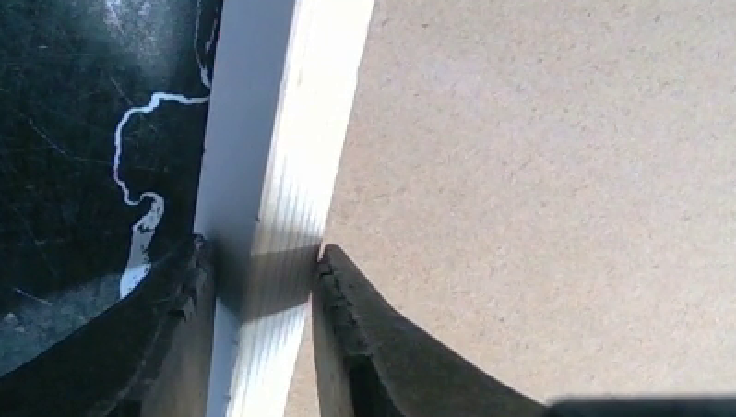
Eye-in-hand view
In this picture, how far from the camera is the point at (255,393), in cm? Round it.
16
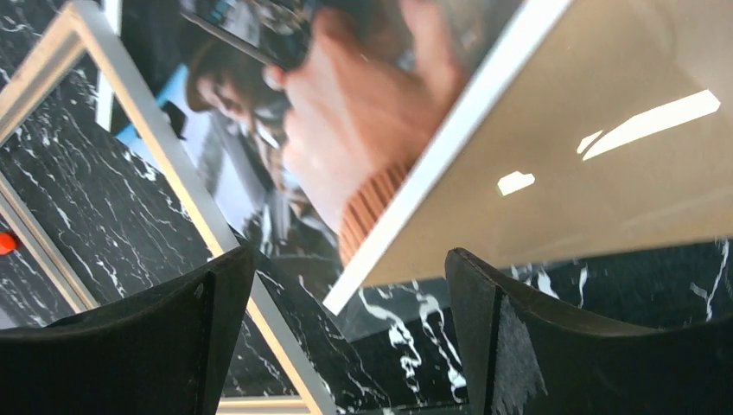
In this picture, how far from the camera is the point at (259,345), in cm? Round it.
41
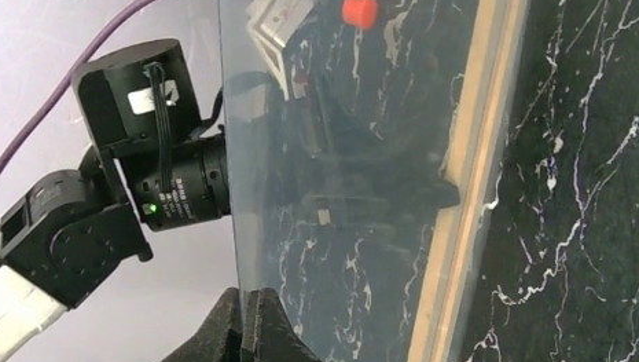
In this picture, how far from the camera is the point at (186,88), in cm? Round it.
37
